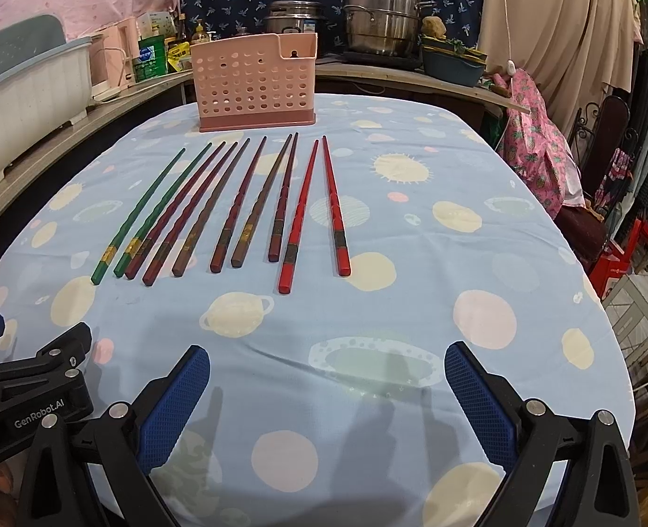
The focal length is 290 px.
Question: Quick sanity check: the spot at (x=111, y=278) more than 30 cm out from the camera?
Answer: No.

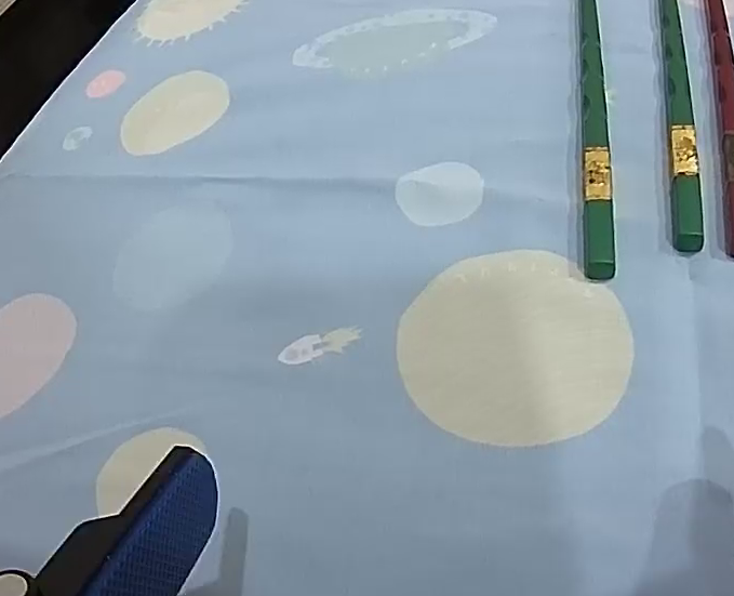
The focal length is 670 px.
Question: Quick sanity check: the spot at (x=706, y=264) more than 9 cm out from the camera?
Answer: Yes.

